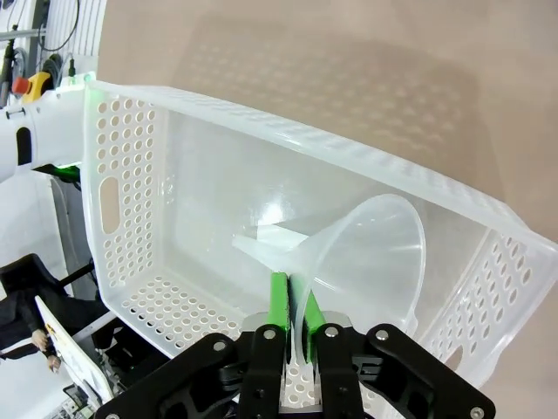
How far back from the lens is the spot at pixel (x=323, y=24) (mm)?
168mm
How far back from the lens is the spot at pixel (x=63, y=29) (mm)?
502mm
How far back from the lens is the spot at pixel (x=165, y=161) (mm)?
269mm
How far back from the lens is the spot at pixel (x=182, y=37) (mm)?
216mm
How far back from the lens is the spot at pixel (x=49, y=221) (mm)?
2260mm
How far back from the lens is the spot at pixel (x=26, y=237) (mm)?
2079mm
